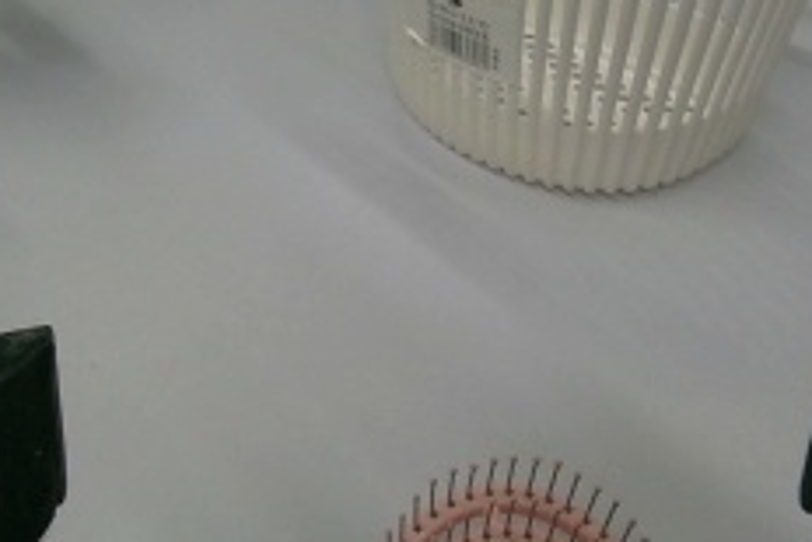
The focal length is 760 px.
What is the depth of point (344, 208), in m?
0.28
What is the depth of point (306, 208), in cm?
28.4
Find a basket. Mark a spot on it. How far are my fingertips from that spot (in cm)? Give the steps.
Where the fingertips would meet: pixel (416, 337), depth ≈ 11.2 cm
Basket: pixel (614, 33), depth ≈ 22.4 cm
Ahead = object depth - fingertip depth = 22.4 - 11.2 = 11.2 cm
Right of the fingertips ≈ 6.7 cm
Down from the fingertips ≈ -8.3 cm
Straight-line distance = sqrt(ahead^2 + right^2 + down^2) = sqrt(11.2^2 + 6.7^2 + (-8.3)^2) = 15.5 cm
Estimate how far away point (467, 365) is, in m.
0.23
